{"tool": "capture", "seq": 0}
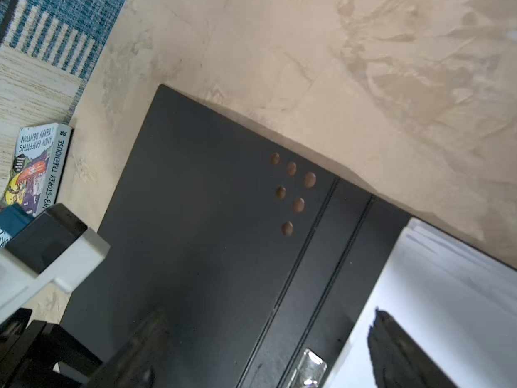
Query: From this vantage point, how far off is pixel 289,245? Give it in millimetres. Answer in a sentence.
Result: The distance from the camera to pixel 289,245 is 162 mm.
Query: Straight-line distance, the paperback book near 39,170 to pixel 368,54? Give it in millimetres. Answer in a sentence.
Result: The distance of the paperback book near 39,170 from pixel 368,54 is about 490 mm.
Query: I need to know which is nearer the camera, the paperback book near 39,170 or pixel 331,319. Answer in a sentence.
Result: Between pixel 331,319 and the paperback book near 39,170, the nearer to the camera turns out to be pixel 331,319.
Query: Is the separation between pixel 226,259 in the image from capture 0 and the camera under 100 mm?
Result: nope
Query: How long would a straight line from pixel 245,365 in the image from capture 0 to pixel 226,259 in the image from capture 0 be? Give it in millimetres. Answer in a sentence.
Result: A string stretched from pixel 245,365 in the image from capture 0 to pixel 226,259 in the image from capture 0 would measure 58 mm.
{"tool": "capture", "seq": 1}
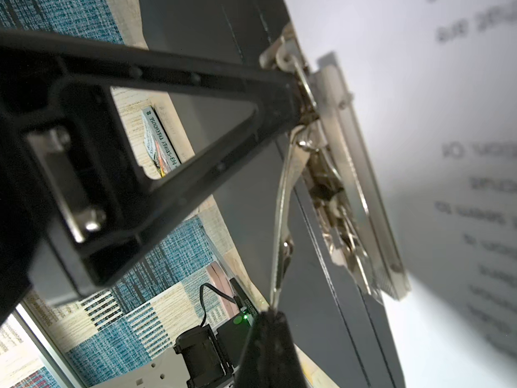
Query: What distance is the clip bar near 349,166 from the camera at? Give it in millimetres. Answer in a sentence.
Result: Relative to the camera, the clip bar near 349,166 sits at a depth of 85 mm.
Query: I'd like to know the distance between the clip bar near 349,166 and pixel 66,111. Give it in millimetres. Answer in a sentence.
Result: Between the clip bar near 349,166 and pixel 66,111, the distance is 78 mm.
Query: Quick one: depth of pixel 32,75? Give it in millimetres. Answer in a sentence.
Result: The range from the camera to pixel 32,75 is 65 mm.
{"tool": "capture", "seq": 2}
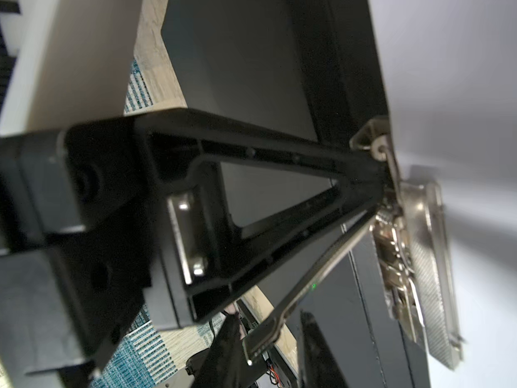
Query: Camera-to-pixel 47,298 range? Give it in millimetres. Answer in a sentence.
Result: Measured from the camera, pixel 47,298 is 68 mm away.
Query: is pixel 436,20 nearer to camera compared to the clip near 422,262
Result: yep
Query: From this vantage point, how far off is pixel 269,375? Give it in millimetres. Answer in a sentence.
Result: The depth of pixel 269,375 is 495 mm.
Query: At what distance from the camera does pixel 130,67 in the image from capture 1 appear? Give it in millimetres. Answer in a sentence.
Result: From the lens, pixel 130,67 in the image from capture 1 is about 74 mm away.
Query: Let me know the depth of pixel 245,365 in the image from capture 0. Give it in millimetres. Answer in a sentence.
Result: The depth of pixel 245,365 in the image from capture 0 is 170 mm.
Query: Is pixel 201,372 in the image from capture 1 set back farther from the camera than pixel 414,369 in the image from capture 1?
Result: yep
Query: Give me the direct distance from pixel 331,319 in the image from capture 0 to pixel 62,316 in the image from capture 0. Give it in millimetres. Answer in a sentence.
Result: In the real scene, pixel 331,319 in the image from capture 0 and pixel 62,316 in the image from capture 0 are separated by 336 mm, point to point.
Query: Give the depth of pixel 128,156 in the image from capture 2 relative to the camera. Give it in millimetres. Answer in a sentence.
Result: The estimated depth of pixel 128,156 in the image from capture 2 from the camera is 75 mm.
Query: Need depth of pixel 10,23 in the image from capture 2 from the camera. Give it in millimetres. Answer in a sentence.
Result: Pixel 10,23 in the image from capture 2 lies at roughly 86 mm from the camera.
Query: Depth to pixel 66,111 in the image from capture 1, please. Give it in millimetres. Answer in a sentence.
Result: The camera sees pixel 66,111 in the image from capture 1 at a depth of 71 mm.
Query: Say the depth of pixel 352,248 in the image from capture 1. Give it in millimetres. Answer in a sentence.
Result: Seen from the camera, pixel 352,248 in the image from capture 1 lies at a depth of 114 mm.
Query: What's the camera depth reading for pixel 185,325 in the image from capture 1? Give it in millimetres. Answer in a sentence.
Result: The estimated depth of pixel 185,325 in the image from capture 1 from the camera is 809 mm.
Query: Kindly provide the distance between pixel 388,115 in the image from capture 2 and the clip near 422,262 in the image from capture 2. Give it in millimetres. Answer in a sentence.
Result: A string stretched from pixel 388,115 in the image from capture 2 to the clip near 422,262 in the image from capture 2 would measure 48 mm.
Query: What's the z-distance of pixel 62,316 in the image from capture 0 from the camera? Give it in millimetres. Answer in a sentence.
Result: Measured from the camera, pixel 62,316 in the image from capture 0 is 343 mm away.
